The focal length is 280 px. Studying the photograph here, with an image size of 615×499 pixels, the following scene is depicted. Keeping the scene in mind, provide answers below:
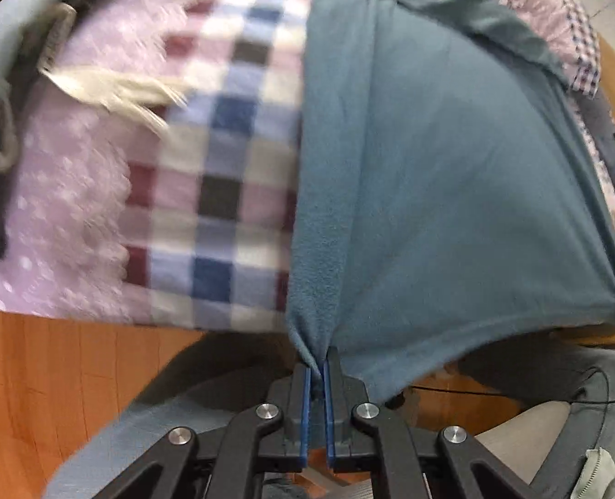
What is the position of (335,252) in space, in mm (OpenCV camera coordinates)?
(13, 1, 126)

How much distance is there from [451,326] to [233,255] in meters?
0.123

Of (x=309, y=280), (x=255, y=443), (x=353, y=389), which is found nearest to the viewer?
(x=255, y=443)

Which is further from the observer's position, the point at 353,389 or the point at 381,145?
the point at 381,145

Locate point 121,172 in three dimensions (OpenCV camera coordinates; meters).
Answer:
(-0.094, -0.042, 0.118)

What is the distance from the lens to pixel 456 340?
0.448ft

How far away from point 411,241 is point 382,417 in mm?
90

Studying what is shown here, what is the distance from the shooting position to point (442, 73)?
0.152m

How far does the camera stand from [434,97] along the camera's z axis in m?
0.146

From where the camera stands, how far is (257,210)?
0.131 m

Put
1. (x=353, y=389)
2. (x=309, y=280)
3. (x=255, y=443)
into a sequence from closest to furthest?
1. (x=255, y=443)
2. (x=353, y=389)
3. (x=309, y=280)

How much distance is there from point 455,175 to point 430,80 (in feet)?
0.230

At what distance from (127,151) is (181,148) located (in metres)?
0.030

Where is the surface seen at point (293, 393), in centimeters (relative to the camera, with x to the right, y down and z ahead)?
(-0.5, 4.8, 8.5)

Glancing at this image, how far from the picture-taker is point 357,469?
6.2 centimetres

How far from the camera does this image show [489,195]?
14.2 centimetres

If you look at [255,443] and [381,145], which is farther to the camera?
[381,145]

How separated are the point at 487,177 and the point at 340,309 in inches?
4.74

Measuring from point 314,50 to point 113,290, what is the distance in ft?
0.572

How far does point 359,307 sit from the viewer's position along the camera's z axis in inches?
5.29

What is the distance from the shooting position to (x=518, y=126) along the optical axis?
159mm

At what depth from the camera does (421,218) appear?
0.137 metres
